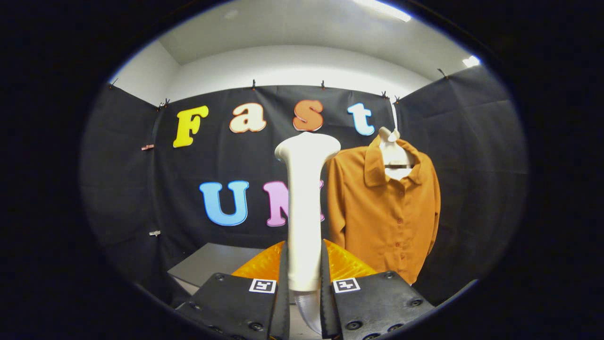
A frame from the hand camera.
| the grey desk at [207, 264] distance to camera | 34.8cm |
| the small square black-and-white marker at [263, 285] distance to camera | 5.9cm |
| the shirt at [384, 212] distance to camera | 38.8cm |
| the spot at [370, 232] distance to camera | 37.7cm |
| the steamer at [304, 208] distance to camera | 13.2cm |
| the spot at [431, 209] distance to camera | 39.0cm |
